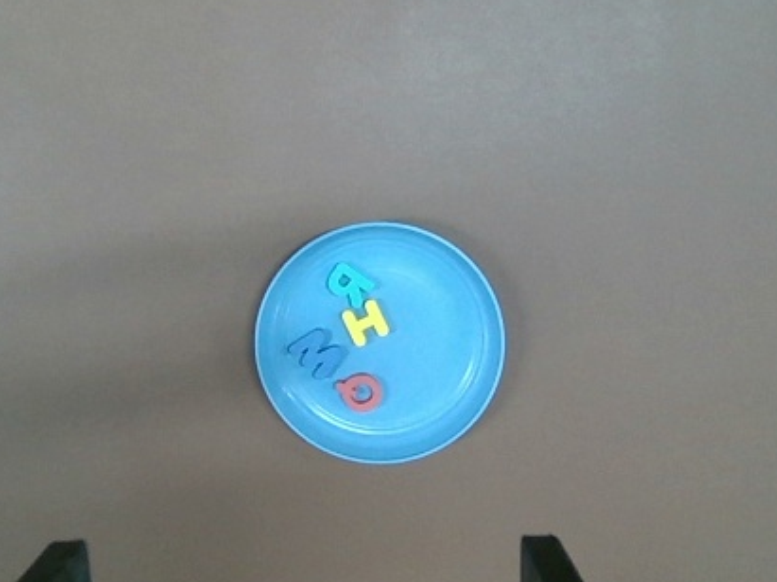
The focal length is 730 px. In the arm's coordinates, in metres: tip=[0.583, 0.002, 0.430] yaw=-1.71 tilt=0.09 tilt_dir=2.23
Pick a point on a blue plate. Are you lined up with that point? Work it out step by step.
Blue plate: at (379, 329)
Going straight down, the gripper lands at: (368, 261)
Gap right in the image ≈ 0.008 m
Gap up in the image ≈ -0.056 m
Image right, in the arm's axes = (cos(yaw), sin(yaw)) = (cos(-1.71), sin(-1.71)) = (-0.139, -0.990)
Image up, in the arm's axes = (-sin(yaw), cos(yaw)) = (0.990, -0.139)
Move = gap right × image right + gap up × image up = 0.008 × (-0.139, -0.990) + (-0.056) × (0.990, -0.139) = (-0.057, 0.000) m
Goal = tip + move = (0.583, 0.002) + (-0.057, 0.000) = (0.526, 0.002) m
Distance to move = √((-0.057)² + 0.000²) = 0.057 m
Lined up (within 0.02 m)? 0.057 ≥ 0.02, so no
